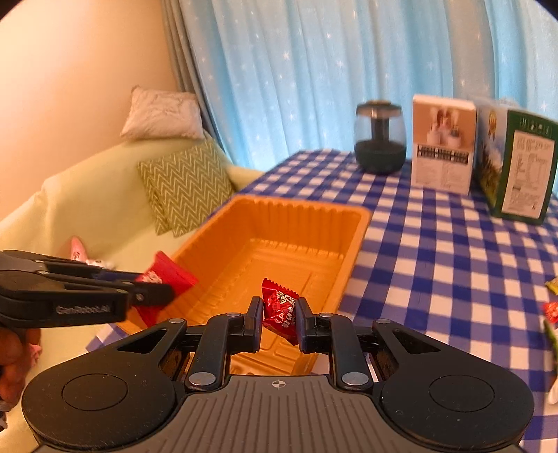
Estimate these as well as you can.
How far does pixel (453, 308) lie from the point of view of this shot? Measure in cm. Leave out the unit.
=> 24.8
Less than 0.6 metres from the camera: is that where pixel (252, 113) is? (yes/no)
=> No.
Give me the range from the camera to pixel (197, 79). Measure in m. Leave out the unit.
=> 1.203
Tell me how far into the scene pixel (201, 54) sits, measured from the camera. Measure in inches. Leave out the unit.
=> 42.1
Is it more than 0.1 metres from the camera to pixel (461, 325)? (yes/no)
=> Yes.
